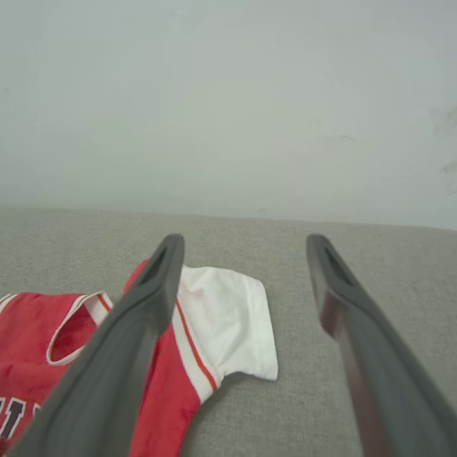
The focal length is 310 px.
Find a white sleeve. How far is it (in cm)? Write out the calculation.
Pixel: (220, 296)
Edges: (217, 268), (234, 372)
Size in the image = √((234 − 217)² + (372 − 268)²) = 105 px
True size ≈ 9.2 cm
Depth = focal length × true size / size in the image = 310 × 9.2 / 105 = 27.2 cm
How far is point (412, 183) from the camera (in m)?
0.57
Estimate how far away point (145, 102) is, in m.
0.56
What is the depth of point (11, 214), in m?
0.49
